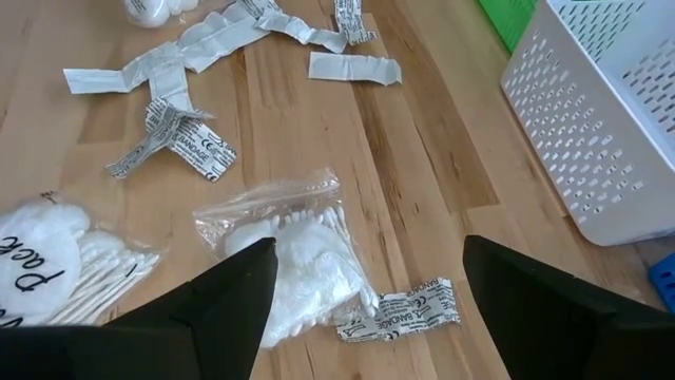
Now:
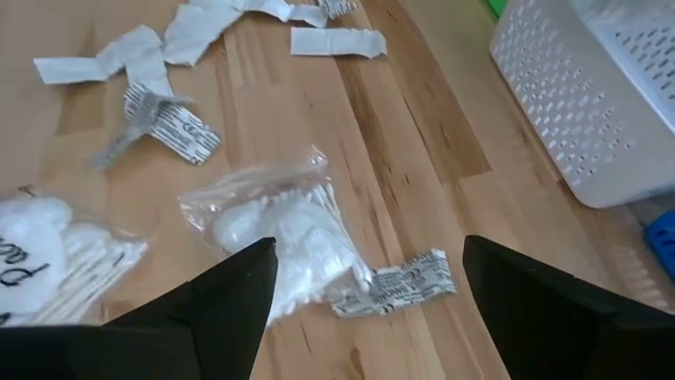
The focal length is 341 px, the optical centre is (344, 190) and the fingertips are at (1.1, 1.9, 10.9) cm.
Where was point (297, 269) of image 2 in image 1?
[306, 291]
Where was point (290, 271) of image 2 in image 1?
[299, 292]
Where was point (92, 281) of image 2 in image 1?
[104, 290]
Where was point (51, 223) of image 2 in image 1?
[69, 230]
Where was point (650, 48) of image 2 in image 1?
[656, 91]
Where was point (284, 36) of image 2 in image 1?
[303, 59]
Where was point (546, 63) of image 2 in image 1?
[557, 102]
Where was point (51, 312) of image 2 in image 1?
[61, 319]
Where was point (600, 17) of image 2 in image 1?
[607, 59]
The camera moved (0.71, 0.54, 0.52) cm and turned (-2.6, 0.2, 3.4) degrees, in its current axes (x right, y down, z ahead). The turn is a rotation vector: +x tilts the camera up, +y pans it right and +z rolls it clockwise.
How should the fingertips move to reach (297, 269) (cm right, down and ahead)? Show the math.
In image 1: (306, 291)
Lens distortion: small
Without the rotation = (306, 291) rotated by (2.6, -0.2, -3.4) degrees = (311, 276)
Disparity in x = 311 - 297 = 14 px
Pixels from centre = 311 - 344 = -33 px
Depth = (focal length * move right - pixels from centre * move ahead) / disparity = (341 * 0.71 - (-33) * 0.52) / 14 = (242.11 - (-17.16)) / 14 = 259.27 / 14 = 18.5 cm
Right of the camera = (x - centre x) * depth / focal length = (297 - 344) * 18.5 / 341 = -2.5 cm
Down from the camera = (y - centre y) * depth / focal length = (269 - 190) * 18.5 / 341 = 4.3 cm
From the fingertips = (right, down, depth) - fingertips = (-2.5, 4.3, 18.5) - (1.1, 1.9, 10.9) = (-3.6, 2.4, 7.6) cm
Would the fingertips close on that exact spot? no
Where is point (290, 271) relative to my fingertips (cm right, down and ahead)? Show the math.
In image 1: (299, 292)
Lens distortion: small
Without the rotation = (299, 292) rotated by (2.6, -0.2, -3.4) degrees = (304, 278)
Disparity in x = 304 - 290 = 14 px
Pixels from centre = 304 - 344 = -40 px
Depth = (focal length * move right - pixels from centre * move ahead) / disparity = (341 * 0.71 - (-40) * 0.52) / 14 = (242.11 - (-20.8)) / 14 = 262.91 / 14 = 18.8 cm
Right of the camera = (x - centre x) * depth / focal length = (290 - 344) * 18.8 / 341 = -3.0 cm
Down from the camera = (y - centre y) * depth / focal length = (271 - 190) * 18.8 / 341 = 4.5 cm
From the fingertips = (right, down, depth) - fingertips = (-3.0, 4.5, 18.8) - (1.1, 1.9, 10.9) = (-4.1, 2.6, 7.9) cm
Would the fingertips close on that exact spot? no
